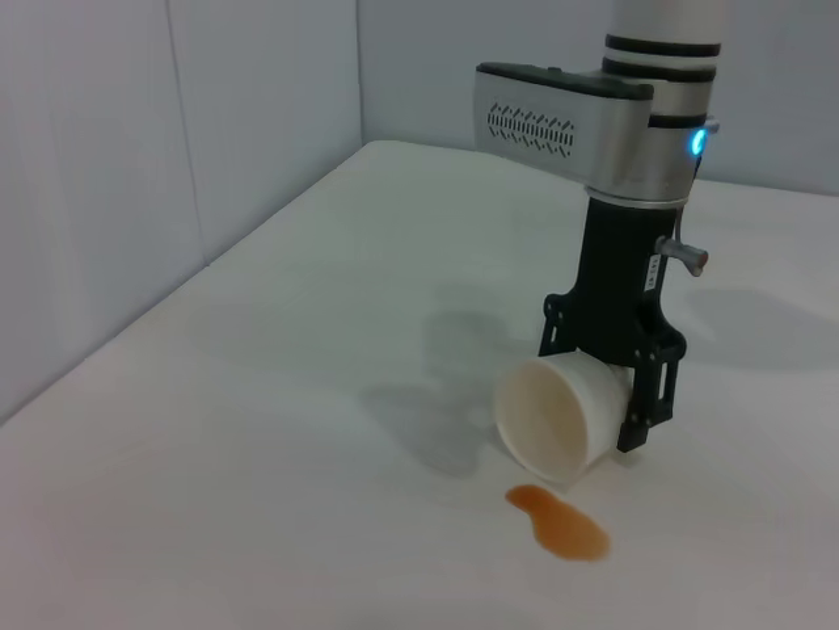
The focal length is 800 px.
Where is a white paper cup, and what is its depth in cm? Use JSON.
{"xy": [560, 407], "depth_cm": 46.4}
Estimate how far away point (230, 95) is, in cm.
69.1
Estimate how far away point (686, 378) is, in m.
0.568
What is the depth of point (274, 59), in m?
0.754
